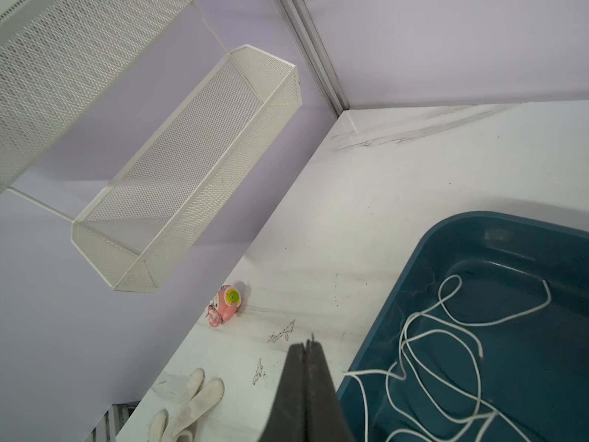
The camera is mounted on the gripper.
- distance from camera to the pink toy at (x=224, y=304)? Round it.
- 38 centimeters
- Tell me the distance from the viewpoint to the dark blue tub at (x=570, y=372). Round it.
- 18 centimeters
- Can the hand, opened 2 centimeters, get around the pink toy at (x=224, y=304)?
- no
